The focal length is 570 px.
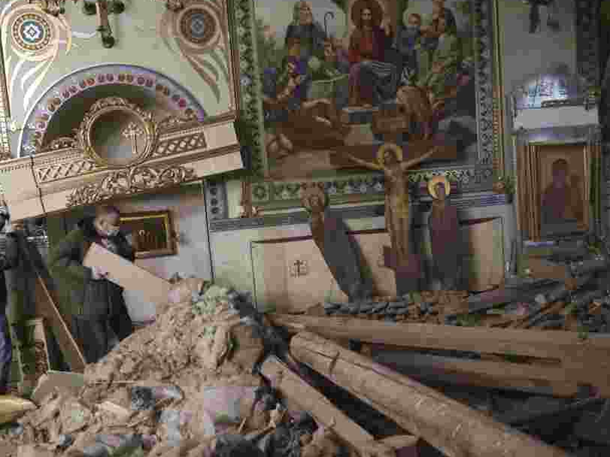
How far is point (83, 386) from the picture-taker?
4391 mm

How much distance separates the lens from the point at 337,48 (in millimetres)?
7316

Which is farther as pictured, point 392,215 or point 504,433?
point 392,215

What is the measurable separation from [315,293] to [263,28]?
11.3 ft

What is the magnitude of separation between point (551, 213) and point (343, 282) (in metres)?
2.90

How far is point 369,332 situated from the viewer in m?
4.88

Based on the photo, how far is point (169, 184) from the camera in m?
6.68

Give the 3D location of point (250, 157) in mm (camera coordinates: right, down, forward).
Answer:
(-703, -909, 7258)

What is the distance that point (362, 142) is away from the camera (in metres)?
7.50

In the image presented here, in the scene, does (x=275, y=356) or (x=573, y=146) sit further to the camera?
(x=573, y=146)

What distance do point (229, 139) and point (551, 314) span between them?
416 cm

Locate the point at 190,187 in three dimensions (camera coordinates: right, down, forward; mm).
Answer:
(-1461, -523, 7231)

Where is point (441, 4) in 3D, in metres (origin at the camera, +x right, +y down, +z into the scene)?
(1.77, -2.92, 7.42)

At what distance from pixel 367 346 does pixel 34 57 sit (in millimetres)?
5090

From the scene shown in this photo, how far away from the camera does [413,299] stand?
7093mm

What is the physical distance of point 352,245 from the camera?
746cm

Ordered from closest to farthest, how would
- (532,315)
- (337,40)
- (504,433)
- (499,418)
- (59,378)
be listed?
(504,433) < (499,418) < (59,378) < (532,315) < (337,40)

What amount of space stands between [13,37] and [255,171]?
3227 millimetres

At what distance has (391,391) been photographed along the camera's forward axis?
3304mm

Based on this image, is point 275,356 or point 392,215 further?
point 392,215

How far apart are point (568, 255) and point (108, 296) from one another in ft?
17.9

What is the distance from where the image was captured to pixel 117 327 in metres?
6.40

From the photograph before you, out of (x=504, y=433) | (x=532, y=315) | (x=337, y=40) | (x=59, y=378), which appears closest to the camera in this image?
(x=504, y=433)
